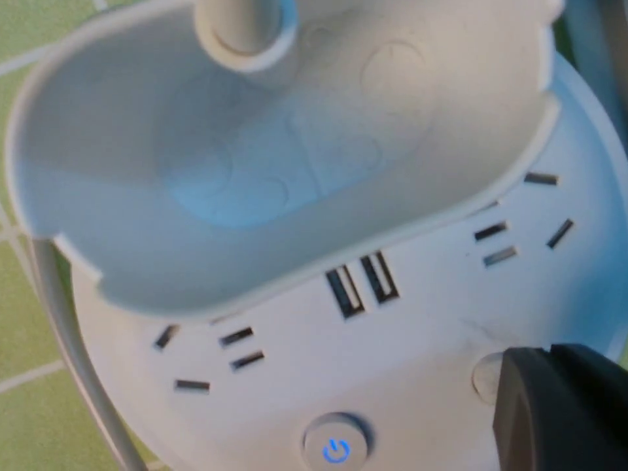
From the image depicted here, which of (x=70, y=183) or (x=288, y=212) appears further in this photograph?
(x=288, y=212)

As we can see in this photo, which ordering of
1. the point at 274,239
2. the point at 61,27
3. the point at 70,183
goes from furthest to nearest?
the point at 61,27 → the point at 274,239 → the point at 70,183

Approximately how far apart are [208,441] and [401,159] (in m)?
0.083

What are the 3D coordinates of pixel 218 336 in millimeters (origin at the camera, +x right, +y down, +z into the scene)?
(-23, 24, 141)

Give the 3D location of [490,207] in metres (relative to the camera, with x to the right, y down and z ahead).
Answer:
(0.041, -0.006, 0.137)

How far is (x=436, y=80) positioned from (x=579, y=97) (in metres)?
0.038

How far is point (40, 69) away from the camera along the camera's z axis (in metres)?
0.075

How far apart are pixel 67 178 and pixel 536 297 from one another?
0.106 meters

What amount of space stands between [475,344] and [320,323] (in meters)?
0.038

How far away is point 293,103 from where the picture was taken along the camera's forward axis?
0.131 meters

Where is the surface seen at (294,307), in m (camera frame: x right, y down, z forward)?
(-0.005, 0.017, 0.140)

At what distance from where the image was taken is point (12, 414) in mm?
180

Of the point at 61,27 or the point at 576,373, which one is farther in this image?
the point at 61,27

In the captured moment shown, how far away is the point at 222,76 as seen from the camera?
126mm

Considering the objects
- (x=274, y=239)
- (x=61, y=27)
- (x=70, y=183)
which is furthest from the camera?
(x=61, y=27)

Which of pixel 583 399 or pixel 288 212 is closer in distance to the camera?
pixel 583 399

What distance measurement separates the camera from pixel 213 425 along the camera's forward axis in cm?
14.4

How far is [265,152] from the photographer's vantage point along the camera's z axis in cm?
13.3

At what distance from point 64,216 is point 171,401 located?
73 mm

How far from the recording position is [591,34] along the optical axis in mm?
147

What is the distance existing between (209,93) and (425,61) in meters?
0.047

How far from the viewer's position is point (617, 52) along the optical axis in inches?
5.65

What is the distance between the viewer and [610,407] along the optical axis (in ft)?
0.309
